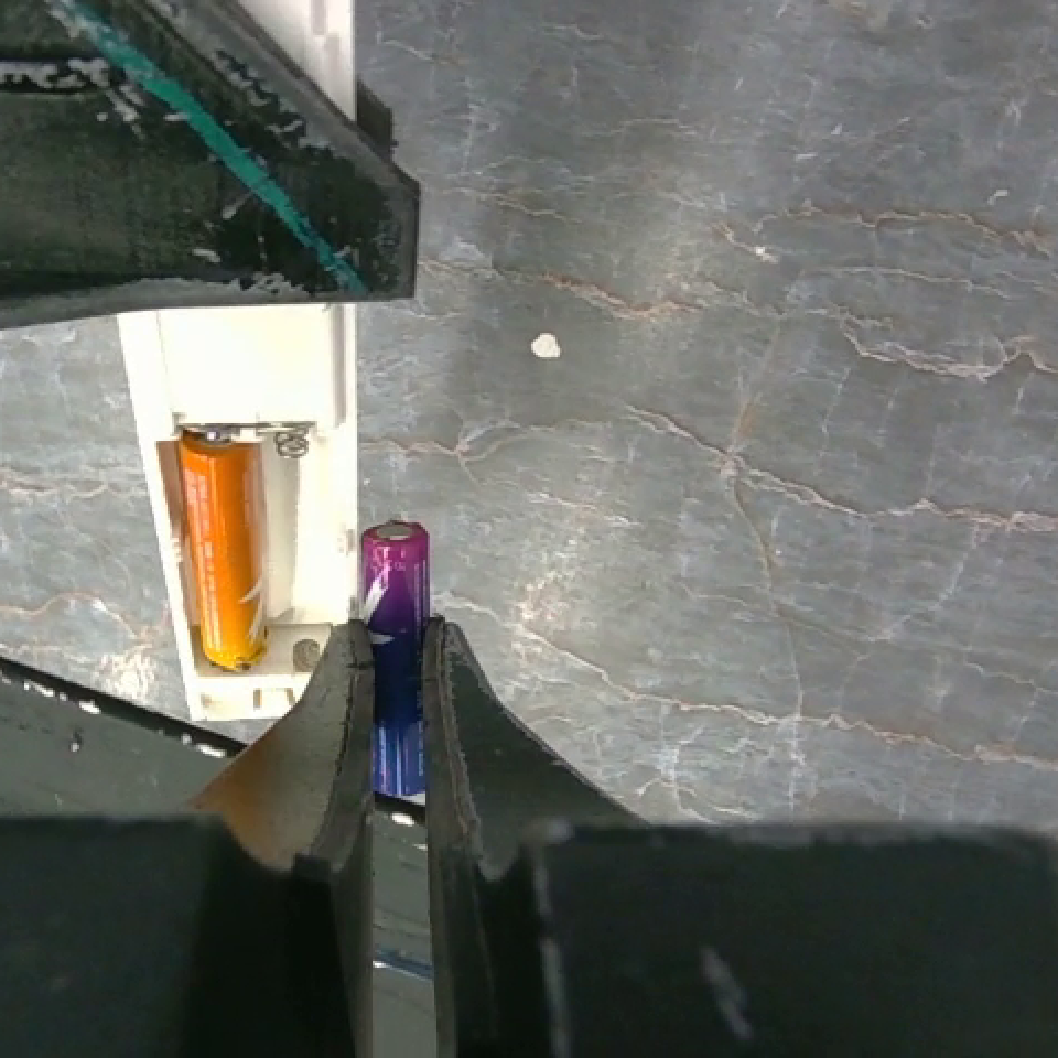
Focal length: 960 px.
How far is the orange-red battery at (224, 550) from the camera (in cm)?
13.2
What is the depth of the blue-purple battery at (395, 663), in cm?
13.7
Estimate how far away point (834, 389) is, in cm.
23.4
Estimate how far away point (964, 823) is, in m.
0.279
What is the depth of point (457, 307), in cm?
23.9
